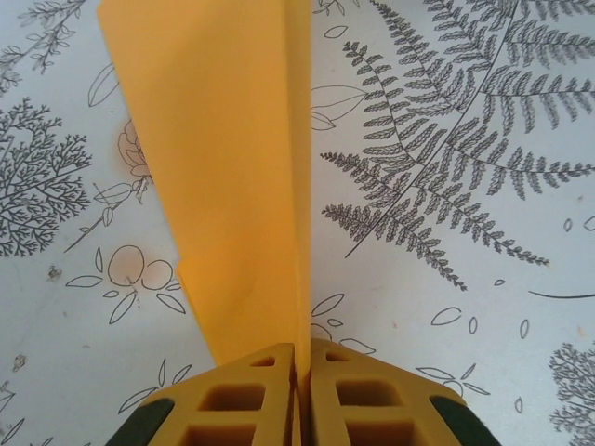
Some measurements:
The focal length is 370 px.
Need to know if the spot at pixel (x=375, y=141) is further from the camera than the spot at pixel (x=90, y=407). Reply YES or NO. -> YES
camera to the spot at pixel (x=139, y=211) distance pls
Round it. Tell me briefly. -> About 5 inches.
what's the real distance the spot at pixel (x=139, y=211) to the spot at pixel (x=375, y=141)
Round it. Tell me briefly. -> I get 3 inches.
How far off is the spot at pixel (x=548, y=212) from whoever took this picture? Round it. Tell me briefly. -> Around 5 inches.
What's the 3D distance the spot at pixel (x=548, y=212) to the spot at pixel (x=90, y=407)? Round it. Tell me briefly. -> Around 6 inches.
